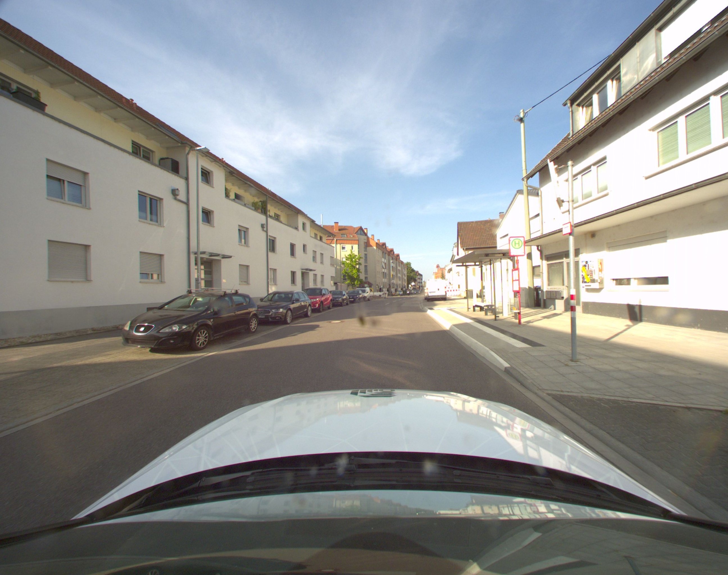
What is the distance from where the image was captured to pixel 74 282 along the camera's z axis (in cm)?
989

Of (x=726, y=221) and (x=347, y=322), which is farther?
(x=347, y=322)

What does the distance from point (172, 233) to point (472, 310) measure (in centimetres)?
1584

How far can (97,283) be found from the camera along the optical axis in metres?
10.7

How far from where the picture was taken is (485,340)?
6690 millimetres

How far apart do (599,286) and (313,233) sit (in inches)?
1218

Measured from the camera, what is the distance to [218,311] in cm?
776

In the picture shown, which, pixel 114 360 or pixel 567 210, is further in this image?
pixel 567 210

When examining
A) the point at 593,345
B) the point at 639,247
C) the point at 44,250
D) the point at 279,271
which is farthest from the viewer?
the point at 279,271

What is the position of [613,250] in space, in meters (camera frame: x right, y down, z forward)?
(8.22, -1.18, 9.15)

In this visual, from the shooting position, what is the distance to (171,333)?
20.9 feet

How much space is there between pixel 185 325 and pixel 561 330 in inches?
382

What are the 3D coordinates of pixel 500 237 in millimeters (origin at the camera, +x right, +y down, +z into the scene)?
(10102, -3684, 21031)

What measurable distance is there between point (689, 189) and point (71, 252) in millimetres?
18231

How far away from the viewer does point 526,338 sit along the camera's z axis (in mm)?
6610

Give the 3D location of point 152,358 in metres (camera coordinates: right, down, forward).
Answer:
(-4.85, 1.62, 6.10)

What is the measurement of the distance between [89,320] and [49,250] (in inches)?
107

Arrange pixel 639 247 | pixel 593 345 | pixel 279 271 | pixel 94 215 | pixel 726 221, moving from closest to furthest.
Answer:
pixel 593 345 < pixel 726 221 < pixel 639 247 < pixel 94 215 < pixel 279 271

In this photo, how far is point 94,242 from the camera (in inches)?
417

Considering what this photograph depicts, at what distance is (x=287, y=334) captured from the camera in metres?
9.37

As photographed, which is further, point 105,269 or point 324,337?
point 105,269

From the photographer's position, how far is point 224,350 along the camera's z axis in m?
7.02

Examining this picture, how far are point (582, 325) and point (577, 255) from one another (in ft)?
14.0
